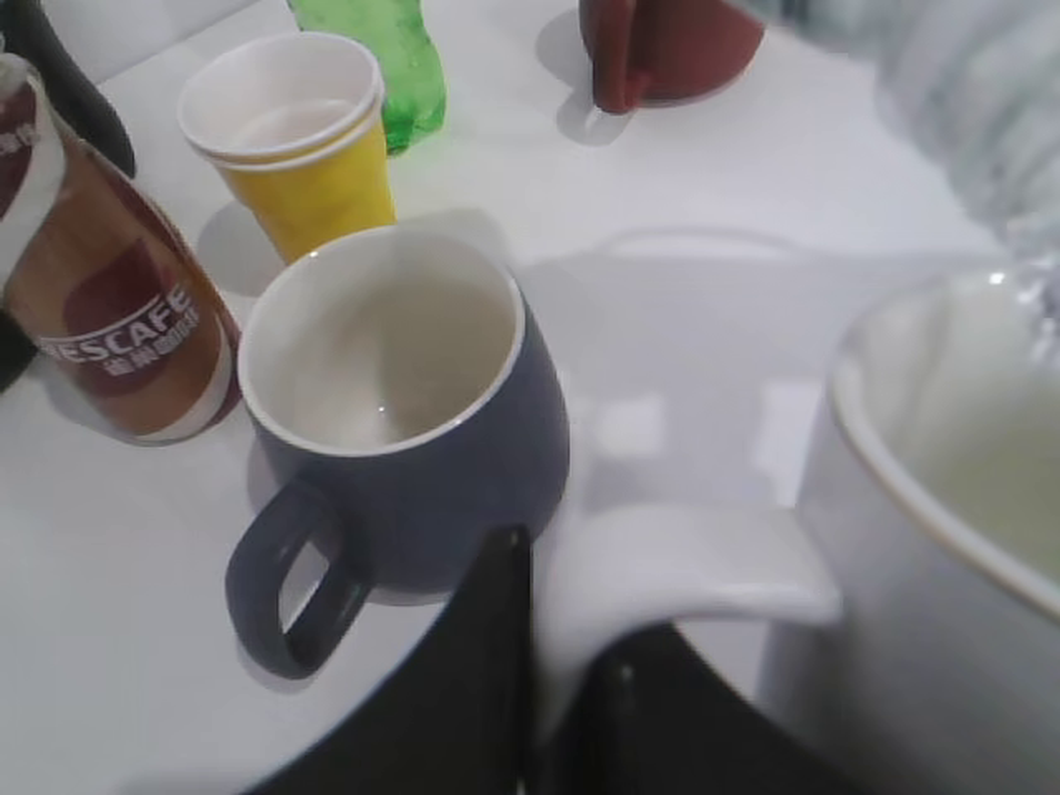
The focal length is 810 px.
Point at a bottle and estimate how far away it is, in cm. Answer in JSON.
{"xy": [105, 285], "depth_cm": 24.9}
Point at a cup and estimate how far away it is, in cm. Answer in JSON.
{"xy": [285, 111], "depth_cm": 31.6}
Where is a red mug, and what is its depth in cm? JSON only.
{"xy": [660, 50], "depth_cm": 36.5}
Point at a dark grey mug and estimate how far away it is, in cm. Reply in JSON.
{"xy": [399, 381], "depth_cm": 27.8}
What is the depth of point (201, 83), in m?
0.30
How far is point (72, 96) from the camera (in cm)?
36.6
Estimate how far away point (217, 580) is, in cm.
26.8
